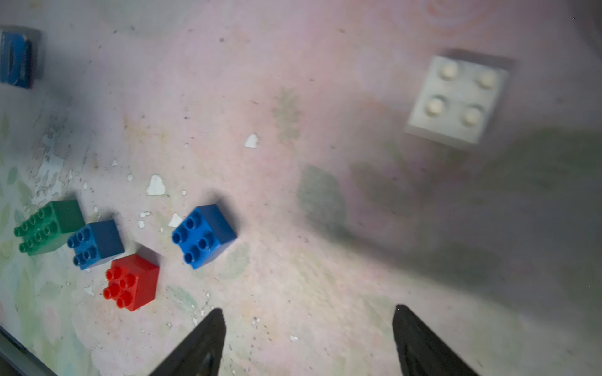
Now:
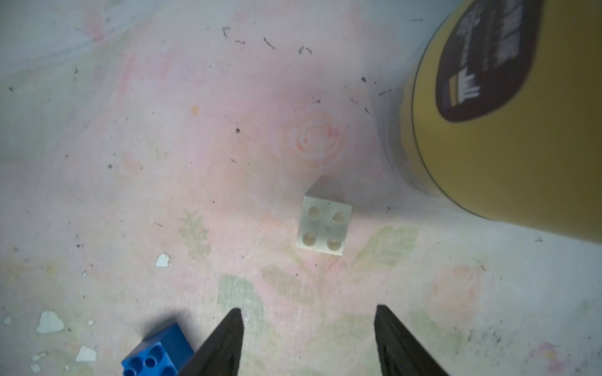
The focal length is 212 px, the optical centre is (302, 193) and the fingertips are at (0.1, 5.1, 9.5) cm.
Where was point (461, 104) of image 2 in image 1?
out of view
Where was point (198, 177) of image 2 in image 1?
[300, 51]
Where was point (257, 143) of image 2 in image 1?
[375, 8]
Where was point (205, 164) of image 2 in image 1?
[310, 35]
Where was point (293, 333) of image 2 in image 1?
[376, 251]
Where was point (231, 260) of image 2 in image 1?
[319, 149]
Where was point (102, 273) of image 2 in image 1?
[200, 146]
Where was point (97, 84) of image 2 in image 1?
out of view
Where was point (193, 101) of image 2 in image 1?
out of view
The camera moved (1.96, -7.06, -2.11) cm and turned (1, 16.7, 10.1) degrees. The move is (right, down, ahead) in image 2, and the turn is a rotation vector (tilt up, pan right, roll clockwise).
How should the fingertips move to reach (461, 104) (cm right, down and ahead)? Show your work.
In image 1: out of view, so can't triangulate
Estimated depth ≈ 7.6 cm
Right of the camera ≈ 5.7 cm
Down from the camera ≈ -3.0 cm
Offset = (right, down, depth) − fingertips = (5.7, -3.0, 7.6) − (0.1, 5.1, 9.5) = (5.6, -8.1, -1.9) cm
Would the fingertips close on that exact spot? no
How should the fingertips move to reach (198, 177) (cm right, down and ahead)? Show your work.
In image 1: (300, 51)
Lens distortion: small
With the camera's turn undone = (300, 51) rotated by (-1, -16.7, -10.1) degrees = (210, 56)
Parallax in y = 56 − 177 = -121 px
Pixels from centre = 56 − 193 = -137 px
Depth = (focal length × move down − pixels from centre × move ahead) ÷ parallax = (212 × (-7.06) − (-137) × (-2.11)) ÷ (-121) = (-1496.72 − 289.07) ÷ (-121) = -1785.79 ÷ (-121) = 14.8 cm
Right of the camera = (x − centre x) × depth ÷ focal length = (198 − 302) × 14.8 ÷ 212 = -7.3 cm
Down from the camera = (y − centre y) × depth ÷ focal length = (177 − 193) × 14.8 ÷ 212 = -1.1 cm
Offset = (right, down, depth) − fingertips = (-7.3, -1.1, 14.8) − (0.1, 5.1, 9.5) = (-7.4, -6.2, 5.3) cm
Would the fingertips close on that exact spot? no
